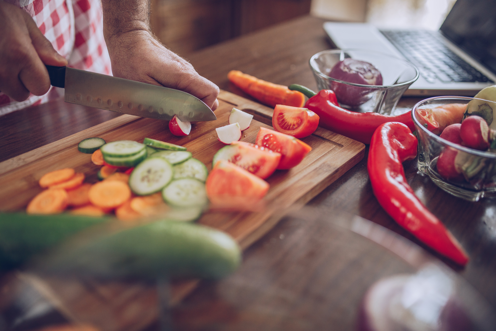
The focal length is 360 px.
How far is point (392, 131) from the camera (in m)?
0.384
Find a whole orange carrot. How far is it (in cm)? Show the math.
Pixel: (266, 90)
Endpoints: (227, 76), (303, 103)
Size in the image = sqrt((303 - 227)^2 + (103 - 76)^2) = 81 px
True size: about 11.3 cm
Distance = focal length * true size / size in the image = 360 * 11.3 / 81 = 50.2 cm
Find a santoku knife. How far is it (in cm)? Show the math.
Pixel: (128, 95)
Endpoints: (50, 79), (214, 114)
Size in the image = sqrt((214 - 50)^2 + (114 - 79)^2) = 168 px
True size: about 18.5 cm
Distance = focal length * true size / size in the image = 360 * 18.5 / 168 = 39.6 cm
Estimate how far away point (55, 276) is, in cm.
24.3
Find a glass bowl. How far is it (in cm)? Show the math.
Pixel: (362, 92)
Endpoints: (312, 70), (409, 86)
Size in the image = sqrt((409 - 312)^2 + (86 - 70)^2) = 98 px
True size: about 13.1 cm
Distance = focal length * true size / size in the image = 360 * 13.1 / 98 = 48.1 cm
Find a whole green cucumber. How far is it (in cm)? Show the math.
Pixel: (153, 253)
Endpoints: (43, 260), (238, 248)
Size in the image = sqrt((238 - 43)^2 + (260 - 248)^2) = 195 px
True size: about 13.0 cm
Distance = focal length * true size / size in the image = 360 * 13.0 / 195 = 24.0 cm
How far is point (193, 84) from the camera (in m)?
0.422
